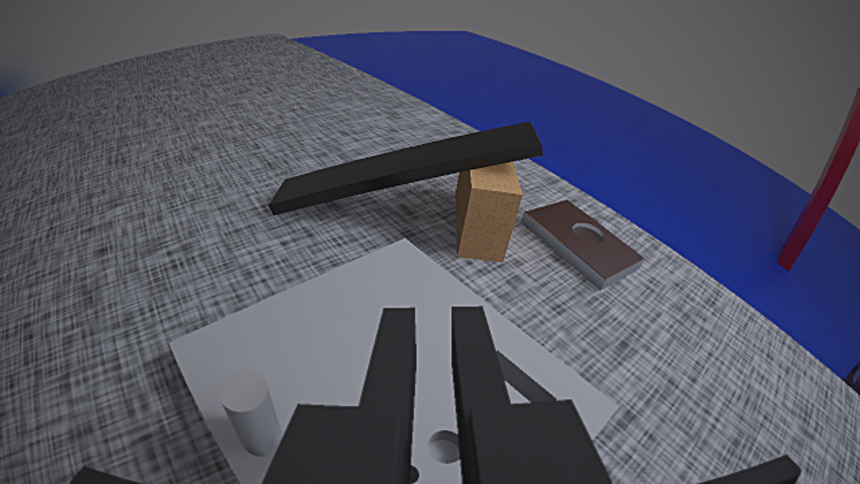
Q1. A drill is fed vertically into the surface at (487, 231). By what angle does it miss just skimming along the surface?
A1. approx. 0 deg

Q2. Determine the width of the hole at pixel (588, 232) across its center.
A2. approx. 3.0 centimetres

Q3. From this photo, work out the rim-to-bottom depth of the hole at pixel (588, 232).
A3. approx. 0.4 centimetres

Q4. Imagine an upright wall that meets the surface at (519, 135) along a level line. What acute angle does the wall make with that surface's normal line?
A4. approx. 22 deg

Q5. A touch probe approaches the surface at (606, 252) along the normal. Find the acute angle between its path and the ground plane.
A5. approx. 90 deg

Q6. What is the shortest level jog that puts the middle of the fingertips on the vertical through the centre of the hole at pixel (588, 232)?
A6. approx. 24.1 centimetres

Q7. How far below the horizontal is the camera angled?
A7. approx. 37 deg

